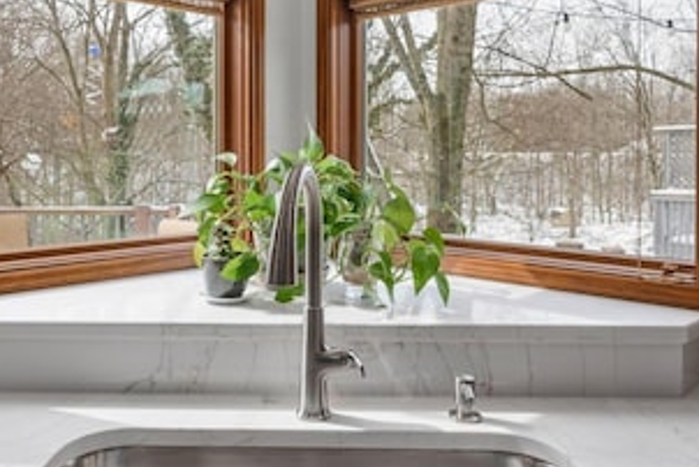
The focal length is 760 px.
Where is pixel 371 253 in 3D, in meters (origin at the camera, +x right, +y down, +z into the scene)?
(0.04, 0.04, 1.58)

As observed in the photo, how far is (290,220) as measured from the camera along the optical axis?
1.22 m

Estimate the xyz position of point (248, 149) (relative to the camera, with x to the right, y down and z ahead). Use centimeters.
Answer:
(-28, -24, 210)

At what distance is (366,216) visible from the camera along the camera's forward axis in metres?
1.58

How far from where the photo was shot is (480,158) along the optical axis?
195cm

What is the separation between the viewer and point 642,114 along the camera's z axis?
5.46 ft

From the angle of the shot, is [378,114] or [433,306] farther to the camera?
[378,114]

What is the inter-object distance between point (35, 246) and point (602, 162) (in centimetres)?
133

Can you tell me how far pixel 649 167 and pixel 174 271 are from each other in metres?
1.17

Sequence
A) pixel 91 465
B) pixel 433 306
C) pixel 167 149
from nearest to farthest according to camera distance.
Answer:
1. pixel 91 465
2. pixel 433 306
3. pixel 167 149

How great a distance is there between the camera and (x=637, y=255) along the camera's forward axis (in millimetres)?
1687

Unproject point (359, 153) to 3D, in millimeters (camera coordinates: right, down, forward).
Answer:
(27, -232, 2158)

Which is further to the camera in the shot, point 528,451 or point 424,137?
point 424,137

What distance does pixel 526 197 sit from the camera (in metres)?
1.87

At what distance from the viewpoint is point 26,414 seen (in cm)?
129

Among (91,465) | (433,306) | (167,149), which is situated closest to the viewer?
(91,465)

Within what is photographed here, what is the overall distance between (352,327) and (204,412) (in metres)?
0.31

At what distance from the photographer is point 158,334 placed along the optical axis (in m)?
1.43

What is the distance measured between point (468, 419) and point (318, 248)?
37cm

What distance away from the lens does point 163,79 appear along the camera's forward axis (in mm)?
1996

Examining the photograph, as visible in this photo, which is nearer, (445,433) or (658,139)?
(445,433)

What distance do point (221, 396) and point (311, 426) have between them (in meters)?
0.25

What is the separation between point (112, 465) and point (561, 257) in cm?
108
